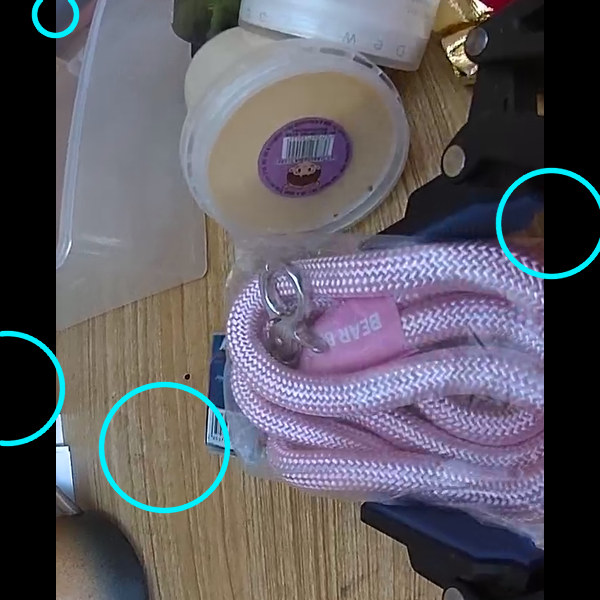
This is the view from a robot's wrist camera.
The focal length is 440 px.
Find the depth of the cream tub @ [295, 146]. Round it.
11 centimetres
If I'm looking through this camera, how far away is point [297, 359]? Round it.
11 centimetres
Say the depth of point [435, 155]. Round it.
13 centimetres
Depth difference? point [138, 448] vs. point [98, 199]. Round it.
5 centimetres
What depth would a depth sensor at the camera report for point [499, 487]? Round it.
8 centimetres
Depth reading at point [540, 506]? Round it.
7 centimetres
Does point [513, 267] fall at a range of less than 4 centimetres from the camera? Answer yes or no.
no
